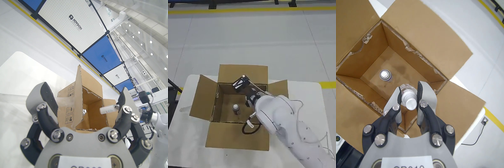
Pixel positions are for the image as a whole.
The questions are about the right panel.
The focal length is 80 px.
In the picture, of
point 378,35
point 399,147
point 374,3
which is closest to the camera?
point 399,147

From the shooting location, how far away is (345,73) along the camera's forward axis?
0.247 m

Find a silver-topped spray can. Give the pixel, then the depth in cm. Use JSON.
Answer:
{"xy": [385, 75], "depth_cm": 27.1}

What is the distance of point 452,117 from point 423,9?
36.4 centimetres

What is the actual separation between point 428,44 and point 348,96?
0.298m

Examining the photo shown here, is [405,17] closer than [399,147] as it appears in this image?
No

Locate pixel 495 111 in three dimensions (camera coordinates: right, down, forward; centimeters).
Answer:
(130.7, 48.5, 134.9)

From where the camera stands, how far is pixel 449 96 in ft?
0.880

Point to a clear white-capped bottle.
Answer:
(409, 97)

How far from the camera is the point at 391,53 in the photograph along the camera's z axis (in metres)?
0.381

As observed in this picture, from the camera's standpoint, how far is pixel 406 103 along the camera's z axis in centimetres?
9.2

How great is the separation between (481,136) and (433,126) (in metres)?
1.711

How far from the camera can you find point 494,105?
1.347 m

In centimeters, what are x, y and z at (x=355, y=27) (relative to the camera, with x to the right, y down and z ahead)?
(-18.1, -15.9, 18.6)

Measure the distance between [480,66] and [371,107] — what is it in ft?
5.260

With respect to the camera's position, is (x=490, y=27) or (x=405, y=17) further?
(x=490, y=27)

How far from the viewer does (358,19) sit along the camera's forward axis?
0.180 meters

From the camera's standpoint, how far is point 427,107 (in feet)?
0.272

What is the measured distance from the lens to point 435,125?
6.8cm
